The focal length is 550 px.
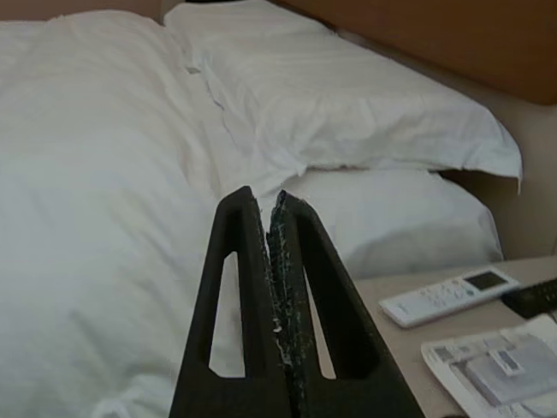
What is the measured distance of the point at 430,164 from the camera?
37.11 inches

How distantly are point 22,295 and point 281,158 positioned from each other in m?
0.413

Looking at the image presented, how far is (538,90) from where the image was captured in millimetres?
875

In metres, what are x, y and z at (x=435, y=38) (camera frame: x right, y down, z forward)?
(0.293, -0.322, 1.090)

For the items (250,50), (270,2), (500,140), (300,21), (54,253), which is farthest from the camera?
(270,2)

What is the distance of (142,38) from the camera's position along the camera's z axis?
4.714ft

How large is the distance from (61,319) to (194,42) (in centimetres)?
112.0

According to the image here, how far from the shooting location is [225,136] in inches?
38.66

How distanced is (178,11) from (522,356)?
68.66 inches

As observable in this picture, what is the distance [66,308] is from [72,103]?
16.72 inches

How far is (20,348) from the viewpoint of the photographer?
59.9cm

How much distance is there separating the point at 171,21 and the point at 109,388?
1613 millimetres

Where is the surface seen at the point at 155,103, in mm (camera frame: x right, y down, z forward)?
(-206, -176, 915)

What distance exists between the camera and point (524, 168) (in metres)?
0.935

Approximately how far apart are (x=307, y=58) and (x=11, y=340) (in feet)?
2.788

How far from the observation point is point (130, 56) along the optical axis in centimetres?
120.7

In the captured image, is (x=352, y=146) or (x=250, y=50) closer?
(x=352, y=146)

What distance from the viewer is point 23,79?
1.063 m

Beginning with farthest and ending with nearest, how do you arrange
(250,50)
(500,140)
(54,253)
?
(250,50), (500,140), (54,253)

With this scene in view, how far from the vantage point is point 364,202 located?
0.829 m

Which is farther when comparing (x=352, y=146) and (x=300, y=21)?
(x=300, y=21)

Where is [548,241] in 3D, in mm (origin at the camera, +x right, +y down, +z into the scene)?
(421, 53, 906)

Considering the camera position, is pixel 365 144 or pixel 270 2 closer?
pixel 365 144
